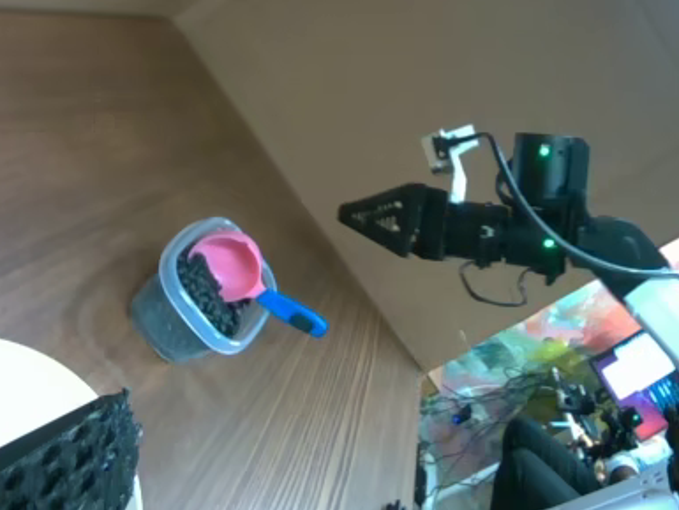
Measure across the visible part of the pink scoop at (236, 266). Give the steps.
Actual span ≈ 7.5 cm
Edge pixels: (212, 235), (257, 294)
Span in pixels = √((257 - 212)² + (294 - 235)²) = 74 px
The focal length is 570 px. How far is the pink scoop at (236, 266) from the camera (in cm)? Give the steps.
Depth = focal length × actual span / span in pixels = 570 × 7.5 / 74 = 57.8 cm
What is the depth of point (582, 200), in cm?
52.4
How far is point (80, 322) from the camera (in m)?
0.47
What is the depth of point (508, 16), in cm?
91.8
